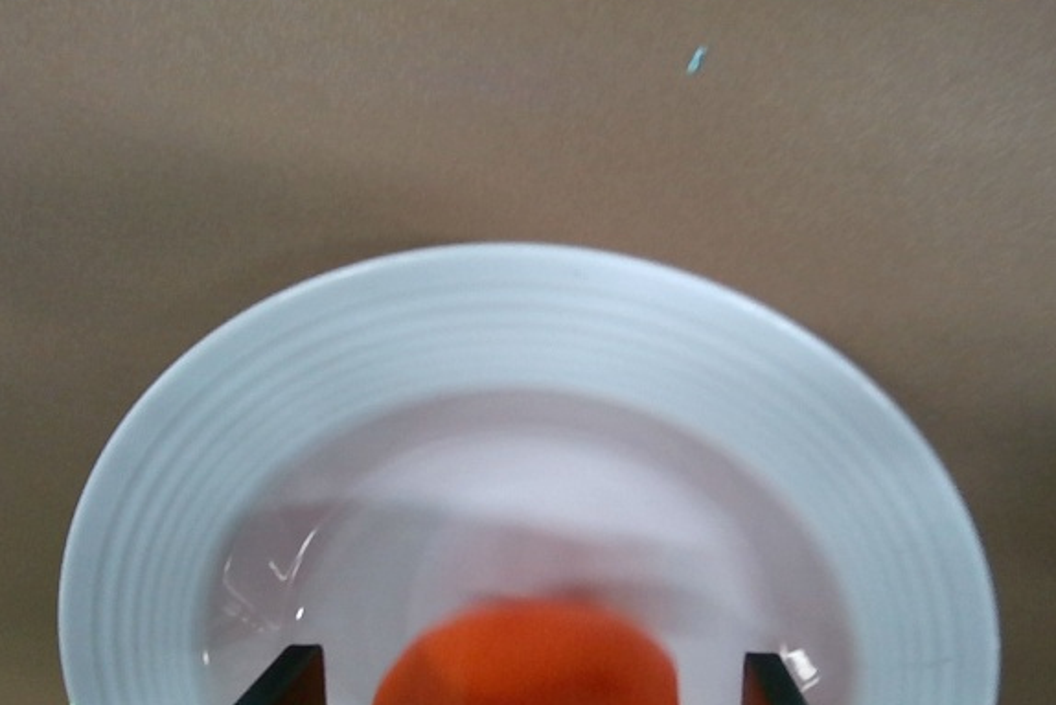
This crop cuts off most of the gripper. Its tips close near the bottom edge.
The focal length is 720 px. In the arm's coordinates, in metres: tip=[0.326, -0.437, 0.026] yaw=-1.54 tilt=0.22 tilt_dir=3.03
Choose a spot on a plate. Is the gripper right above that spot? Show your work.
Plate: at (424, 433)
Going straight down, the gripper lands at: (535, 691)
Gap right in the image ≈ -0.024 m
Gap up in the image ≈ 0.058 m
Image right, in the arm's axes = (cos(yaw), sin(yaw)) = (cos(-1.54), sin(-1.54)) = (0.031, -1.000)
Image up, in the arm's axes = (-sin(yaw), cos(yaw)) = (1.000, 0.031)
Move = gap right × image right + gap up × image up = -0.024 × (0.031, -1.000) + 0.058 × (1.000, 0.031) = (0.057, 0.026) m
Target = tip + move = (0.326, -0.437) + (0.057, 0.026) = (0.383, -0.411) m
Length of the move = √(0.057² + 0.026²) = 0.063 m
Lined up (within 0.02 m)? 0.063 ≥ 0.02, so no
